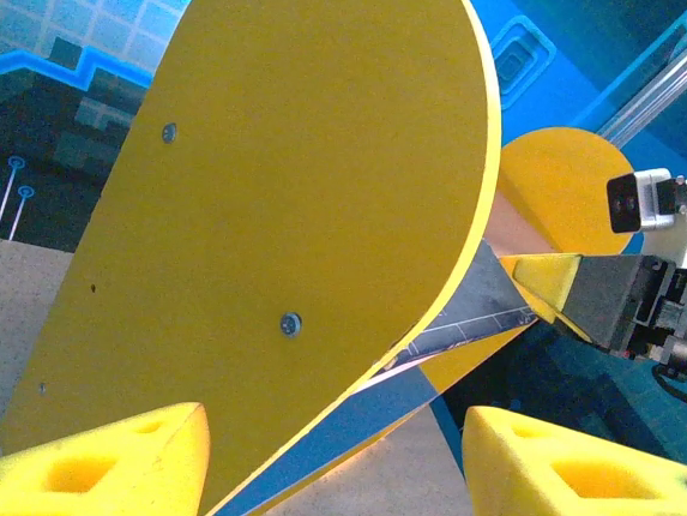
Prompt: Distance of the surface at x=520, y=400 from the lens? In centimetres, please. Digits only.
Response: 86.1

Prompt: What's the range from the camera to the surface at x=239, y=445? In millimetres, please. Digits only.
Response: 221

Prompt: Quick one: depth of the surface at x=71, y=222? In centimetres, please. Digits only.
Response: 62.0

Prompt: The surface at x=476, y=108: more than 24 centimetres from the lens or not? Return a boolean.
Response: False

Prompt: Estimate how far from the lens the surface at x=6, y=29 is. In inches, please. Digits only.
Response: 17.5

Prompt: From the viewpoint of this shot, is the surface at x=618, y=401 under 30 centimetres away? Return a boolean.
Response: False

